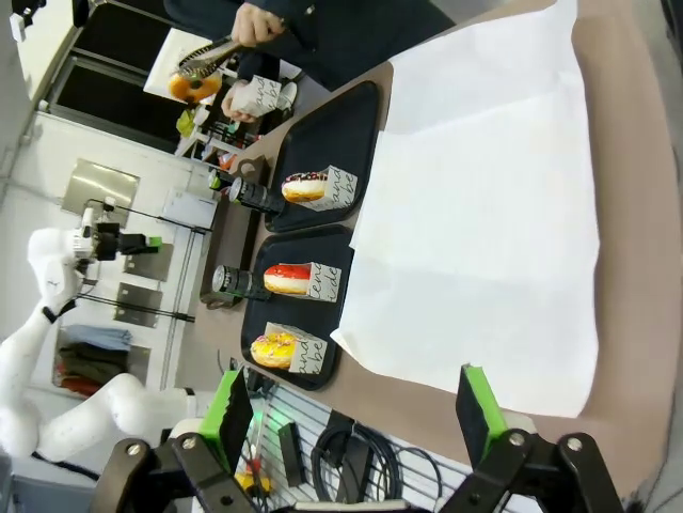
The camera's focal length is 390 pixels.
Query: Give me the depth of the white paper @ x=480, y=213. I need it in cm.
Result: Roughly 39.1 centimetres
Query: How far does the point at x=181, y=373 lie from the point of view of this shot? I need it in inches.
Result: Roughly 149.7 inches
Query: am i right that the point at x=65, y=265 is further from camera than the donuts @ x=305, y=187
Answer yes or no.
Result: Yes
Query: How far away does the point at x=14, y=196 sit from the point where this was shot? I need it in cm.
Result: Roughly 284.3 centimetres
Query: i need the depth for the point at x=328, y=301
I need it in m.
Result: Roughly 0.598 metres
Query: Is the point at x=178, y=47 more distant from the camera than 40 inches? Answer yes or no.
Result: Yes
